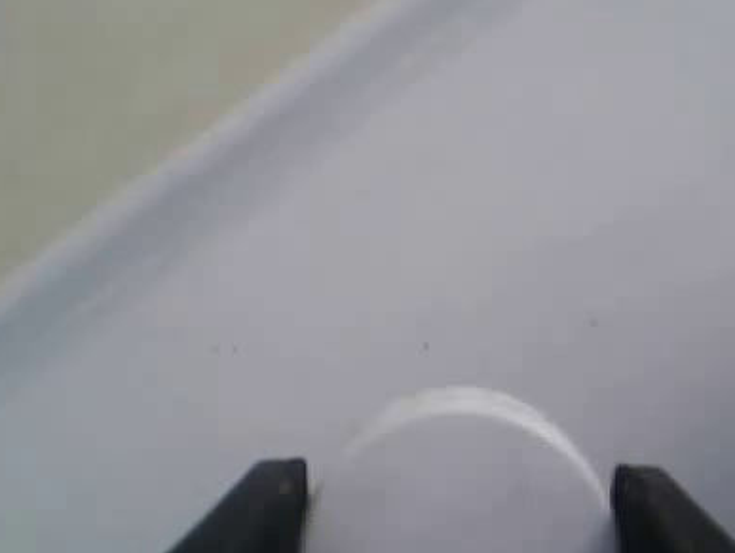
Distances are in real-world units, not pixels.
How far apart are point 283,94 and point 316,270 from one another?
0.040 meters

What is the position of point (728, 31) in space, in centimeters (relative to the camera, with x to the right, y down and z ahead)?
(7.8, -5.3, 19.8)

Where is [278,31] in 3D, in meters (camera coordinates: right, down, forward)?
(-0.020, -0.057, 0.220)

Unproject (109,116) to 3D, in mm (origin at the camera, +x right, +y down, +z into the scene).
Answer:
(-59, -37, 222)

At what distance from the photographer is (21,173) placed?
22.3 cm

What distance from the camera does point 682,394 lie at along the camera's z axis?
18.1 cm

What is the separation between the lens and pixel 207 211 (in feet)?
0.690

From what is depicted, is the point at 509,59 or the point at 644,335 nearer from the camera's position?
the point at 644,335

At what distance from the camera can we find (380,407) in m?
0.192

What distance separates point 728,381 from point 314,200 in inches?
3.73

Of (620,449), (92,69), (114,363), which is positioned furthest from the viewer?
(92,69)

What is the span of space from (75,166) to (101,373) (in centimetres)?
4.9

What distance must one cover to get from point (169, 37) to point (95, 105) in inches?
0.92

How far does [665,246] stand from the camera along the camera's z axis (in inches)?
7.44

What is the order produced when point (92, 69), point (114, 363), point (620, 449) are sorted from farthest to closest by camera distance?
1. point (92, 69)
2. point (114, 363)
3. point (620, 449)

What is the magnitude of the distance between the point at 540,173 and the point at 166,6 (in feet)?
0.322

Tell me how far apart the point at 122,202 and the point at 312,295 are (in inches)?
1.83

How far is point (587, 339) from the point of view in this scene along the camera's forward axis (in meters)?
0.187

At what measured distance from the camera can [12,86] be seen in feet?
0.752

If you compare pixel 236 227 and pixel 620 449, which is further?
pixel 236 227

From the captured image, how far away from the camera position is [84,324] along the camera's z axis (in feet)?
0.685

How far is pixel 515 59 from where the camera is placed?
0.206 meters

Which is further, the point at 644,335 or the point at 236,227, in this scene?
the point at 236,227
